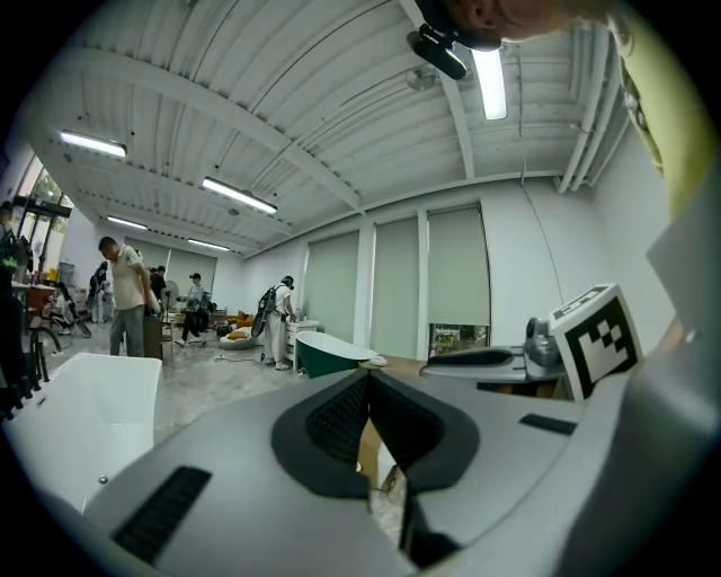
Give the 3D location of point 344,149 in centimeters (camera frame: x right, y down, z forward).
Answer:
(-23.0, -164.6, 169.3)

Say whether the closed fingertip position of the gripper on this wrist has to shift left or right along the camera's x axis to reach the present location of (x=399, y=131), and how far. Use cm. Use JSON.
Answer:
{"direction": "right", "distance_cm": 37.1}

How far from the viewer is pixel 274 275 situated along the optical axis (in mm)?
4307

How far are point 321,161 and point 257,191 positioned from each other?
1.312 metres

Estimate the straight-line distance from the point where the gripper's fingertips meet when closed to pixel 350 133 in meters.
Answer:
2.205

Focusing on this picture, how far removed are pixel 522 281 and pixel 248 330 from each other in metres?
4.988

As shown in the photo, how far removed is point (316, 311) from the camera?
11.038 feet

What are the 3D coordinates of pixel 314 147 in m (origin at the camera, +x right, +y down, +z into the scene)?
(-0.578, -1.672, 1.646)

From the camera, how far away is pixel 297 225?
358.0 centimetres

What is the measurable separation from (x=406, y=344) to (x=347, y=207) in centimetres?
242.0

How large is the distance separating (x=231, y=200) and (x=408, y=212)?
318.0cm

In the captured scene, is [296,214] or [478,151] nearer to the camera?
[478,151]

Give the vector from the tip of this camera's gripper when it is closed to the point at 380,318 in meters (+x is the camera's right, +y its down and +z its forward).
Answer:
(0.248, 0.422, 2.457)

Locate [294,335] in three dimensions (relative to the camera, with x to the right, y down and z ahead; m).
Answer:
(-1.149, 0.801, 2.670)

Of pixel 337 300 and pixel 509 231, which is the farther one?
pixel 337 300

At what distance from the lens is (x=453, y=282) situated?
2.031 metres

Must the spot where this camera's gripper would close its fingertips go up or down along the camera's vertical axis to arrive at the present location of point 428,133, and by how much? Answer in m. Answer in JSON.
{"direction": "up", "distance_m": 1.699}

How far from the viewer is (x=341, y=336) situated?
2918 millimetres

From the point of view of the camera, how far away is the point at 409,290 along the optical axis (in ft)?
7.760

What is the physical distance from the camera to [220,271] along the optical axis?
457.7cm

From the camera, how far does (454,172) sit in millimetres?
1820

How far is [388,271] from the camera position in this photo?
260.2 centimetres

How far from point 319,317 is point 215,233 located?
3749 millimetres

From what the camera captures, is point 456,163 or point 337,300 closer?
point 456,163

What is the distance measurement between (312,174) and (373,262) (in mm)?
1569

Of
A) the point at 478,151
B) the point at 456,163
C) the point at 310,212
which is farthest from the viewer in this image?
the point at 310,212

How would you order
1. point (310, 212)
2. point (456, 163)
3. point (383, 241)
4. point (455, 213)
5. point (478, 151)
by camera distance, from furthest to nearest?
point (310, 212) > point (383, 241) > point (455, 213) > point (456, 163) > point (478, 151)
